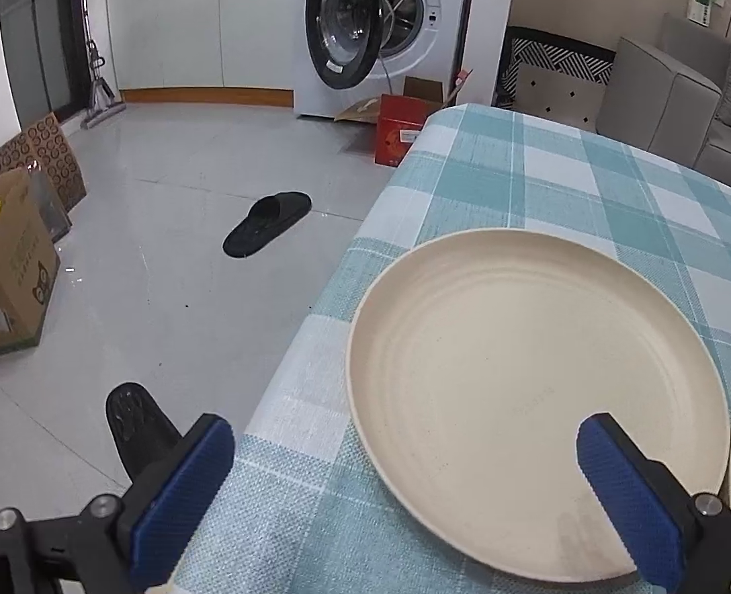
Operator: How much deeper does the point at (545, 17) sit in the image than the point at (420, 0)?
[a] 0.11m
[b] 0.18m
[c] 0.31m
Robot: c
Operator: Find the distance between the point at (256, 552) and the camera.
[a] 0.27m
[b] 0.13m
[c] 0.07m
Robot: b
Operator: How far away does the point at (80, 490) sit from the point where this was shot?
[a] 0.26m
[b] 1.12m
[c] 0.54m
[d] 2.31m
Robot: c
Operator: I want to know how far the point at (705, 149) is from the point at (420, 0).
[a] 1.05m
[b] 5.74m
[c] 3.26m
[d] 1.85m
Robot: a
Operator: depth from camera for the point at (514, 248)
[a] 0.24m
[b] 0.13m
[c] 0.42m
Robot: a
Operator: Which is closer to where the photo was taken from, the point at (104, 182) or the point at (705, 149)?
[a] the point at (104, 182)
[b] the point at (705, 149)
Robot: b
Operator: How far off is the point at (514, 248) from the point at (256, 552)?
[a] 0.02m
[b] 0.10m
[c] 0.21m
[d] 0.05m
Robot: c
